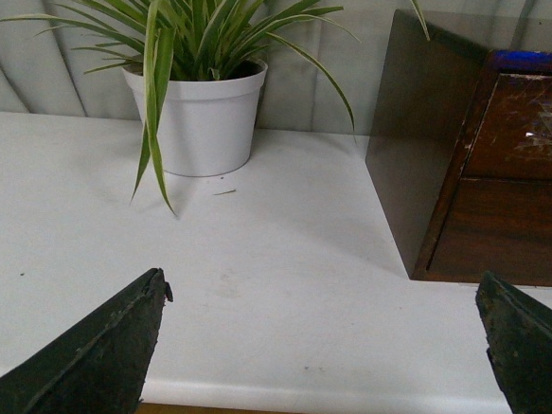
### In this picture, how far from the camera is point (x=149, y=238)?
39.8 cm

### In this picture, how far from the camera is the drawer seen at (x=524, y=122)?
27.1 cm

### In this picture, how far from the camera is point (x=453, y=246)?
33.1 cm

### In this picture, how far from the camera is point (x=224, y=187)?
49.5 cm

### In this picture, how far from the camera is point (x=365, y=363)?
28.2 cm

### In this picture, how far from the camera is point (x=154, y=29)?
37.0 cm

